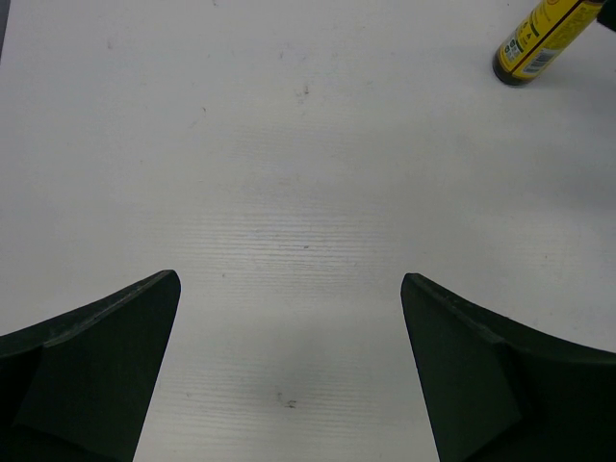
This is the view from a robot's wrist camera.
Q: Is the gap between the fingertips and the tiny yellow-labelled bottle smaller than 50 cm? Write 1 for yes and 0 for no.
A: 1
